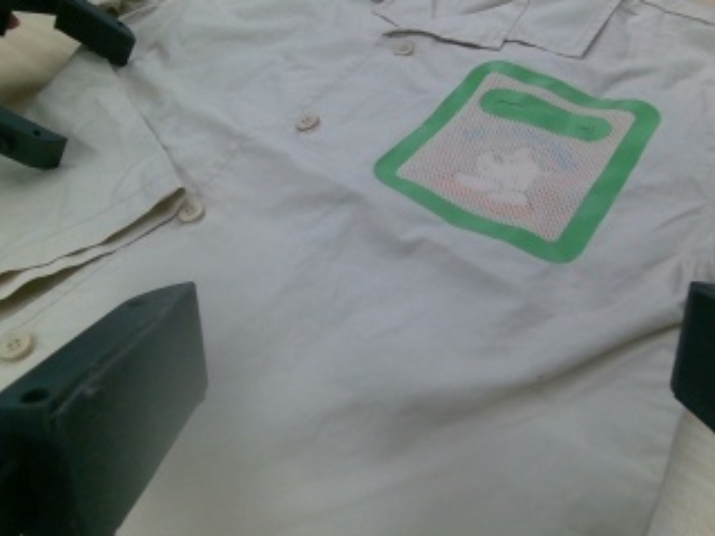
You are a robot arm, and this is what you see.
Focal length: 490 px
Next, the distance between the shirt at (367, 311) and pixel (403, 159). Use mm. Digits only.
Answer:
78
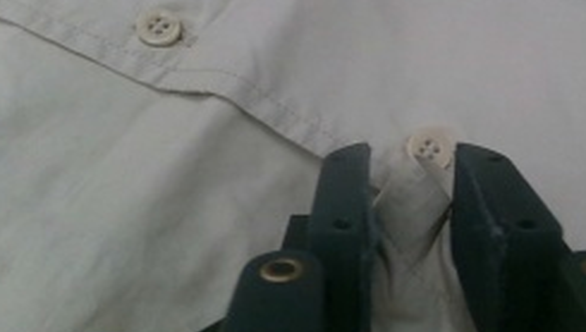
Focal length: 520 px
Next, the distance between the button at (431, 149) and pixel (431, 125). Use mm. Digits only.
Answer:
13
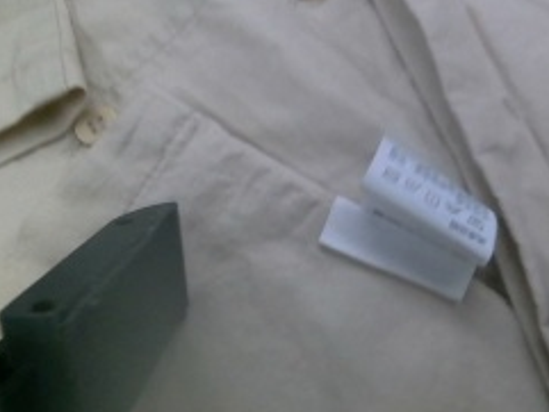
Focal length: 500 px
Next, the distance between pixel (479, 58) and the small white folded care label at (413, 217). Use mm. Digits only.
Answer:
54
